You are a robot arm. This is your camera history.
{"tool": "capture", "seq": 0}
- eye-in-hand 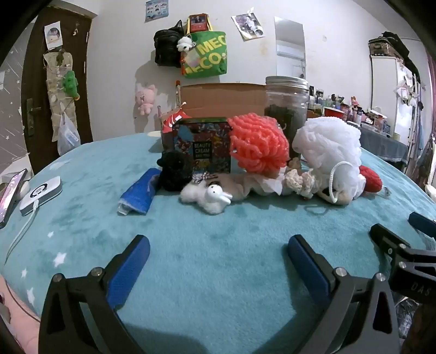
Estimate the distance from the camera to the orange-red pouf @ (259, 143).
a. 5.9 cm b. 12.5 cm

b

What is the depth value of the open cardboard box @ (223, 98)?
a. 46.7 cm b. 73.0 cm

a

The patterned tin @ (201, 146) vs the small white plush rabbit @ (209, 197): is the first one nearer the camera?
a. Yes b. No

b

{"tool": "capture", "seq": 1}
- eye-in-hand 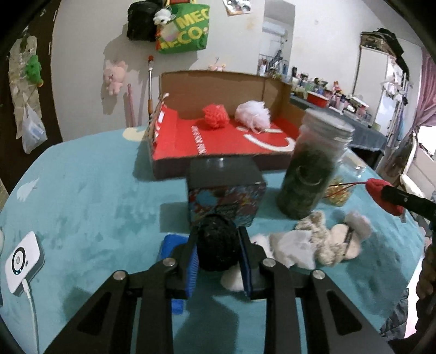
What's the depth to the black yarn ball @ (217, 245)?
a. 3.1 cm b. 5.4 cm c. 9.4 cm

c

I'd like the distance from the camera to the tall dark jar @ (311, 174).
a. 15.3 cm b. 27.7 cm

a

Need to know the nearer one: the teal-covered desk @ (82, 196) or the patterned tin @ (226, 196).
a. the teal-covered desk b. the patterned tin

b

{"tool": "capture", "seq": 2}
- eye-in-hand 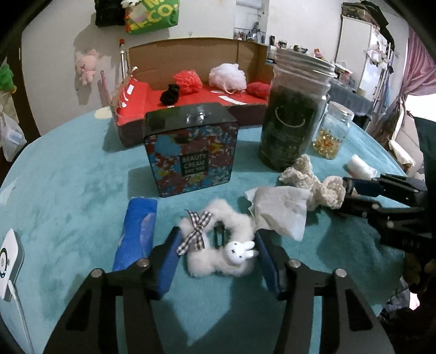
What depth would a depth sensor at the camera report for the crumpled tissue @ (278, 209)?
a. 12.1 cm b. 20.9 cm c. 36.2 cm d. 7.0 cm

a

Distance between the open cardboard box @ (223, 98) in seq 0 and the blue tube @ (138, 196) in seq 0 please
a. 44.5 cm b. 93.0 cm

a

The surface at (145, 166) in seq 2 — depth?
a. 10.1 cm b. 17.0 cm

b

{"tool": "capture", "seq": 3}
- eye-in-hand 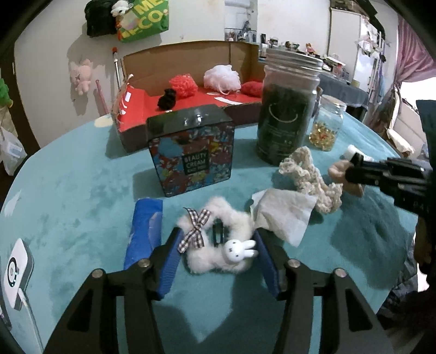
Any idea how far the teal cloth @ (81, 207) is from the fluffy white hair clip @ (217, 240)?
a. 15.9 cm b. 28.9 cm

a

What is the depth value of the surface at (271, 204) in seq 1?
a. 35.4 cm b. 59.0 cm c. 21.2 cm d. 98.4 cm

c

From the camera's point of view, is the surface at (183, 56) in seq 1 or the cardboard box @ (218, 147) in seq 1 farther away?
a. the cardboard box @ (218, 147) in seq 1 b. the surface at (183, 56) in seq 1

b

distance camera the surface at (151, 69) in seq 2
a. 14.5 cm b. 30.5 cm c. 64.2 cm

b

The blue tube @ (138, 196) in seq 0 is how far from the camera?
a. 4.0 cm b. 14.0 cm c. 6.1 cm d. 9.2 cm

b

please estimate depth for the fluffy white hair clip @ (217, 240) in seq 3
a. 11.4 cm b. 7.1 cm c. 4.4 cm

a

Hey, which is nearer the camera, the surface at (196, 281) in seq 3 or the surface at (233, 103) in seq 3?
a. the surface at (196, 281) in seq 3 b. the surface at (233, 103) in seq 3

a

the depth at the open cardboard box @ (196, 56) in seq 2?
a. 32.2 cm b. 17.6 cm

a

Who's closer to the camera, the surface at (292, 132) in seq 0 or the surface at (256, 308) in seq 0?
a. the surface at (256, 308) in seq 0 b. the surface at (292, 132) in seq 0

a

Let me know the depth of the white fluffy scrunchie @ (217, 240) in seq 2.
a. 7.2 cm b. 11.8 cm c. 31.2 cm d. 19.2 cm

b

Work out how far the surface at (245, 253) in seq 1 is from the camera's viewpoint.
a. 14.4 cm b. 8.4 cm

b

